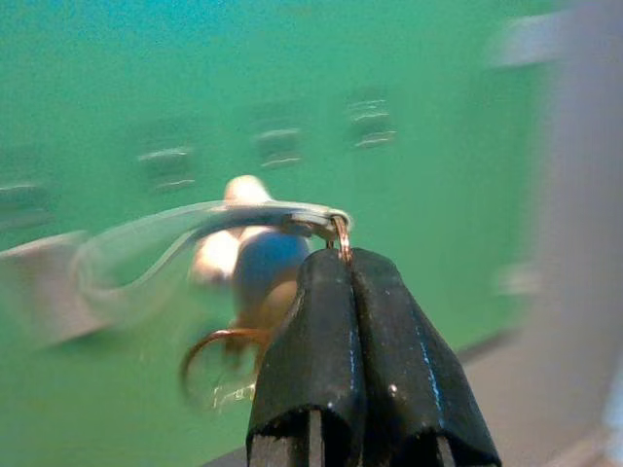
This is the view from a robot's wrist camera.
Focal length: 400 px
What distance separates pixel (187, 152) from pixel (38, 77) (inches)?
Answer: 4.2
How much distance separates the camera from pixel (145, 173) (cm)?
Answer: 30.6
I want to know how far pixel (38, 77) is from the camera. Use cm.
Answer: 26.4
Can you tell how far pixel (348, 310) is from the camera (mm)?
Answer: 69
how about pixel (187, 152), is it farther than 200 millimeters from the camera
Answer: yes
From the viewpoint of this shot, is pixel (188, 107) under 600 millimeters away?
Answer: yes
